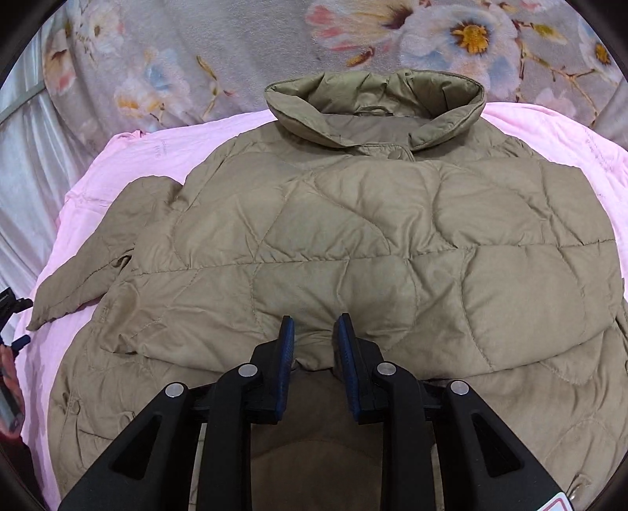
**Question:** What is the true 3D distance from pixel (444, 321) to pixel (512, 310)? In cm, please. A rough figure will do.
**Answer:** 4 centimeters

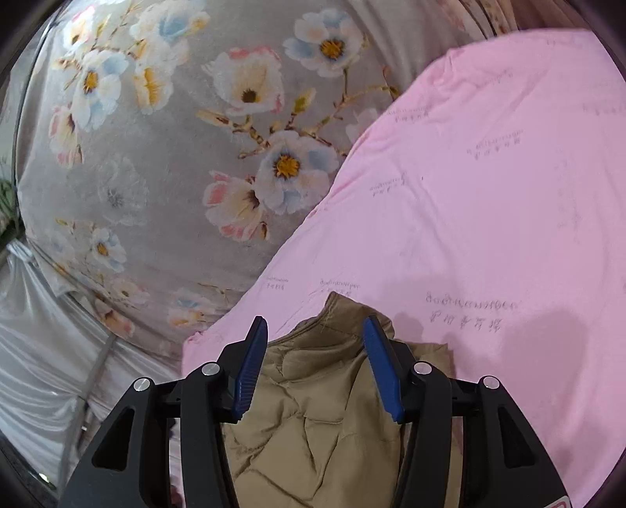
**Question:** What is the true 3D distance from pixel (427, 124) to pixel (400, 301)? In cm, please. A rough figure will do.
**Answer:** 37 centimeters

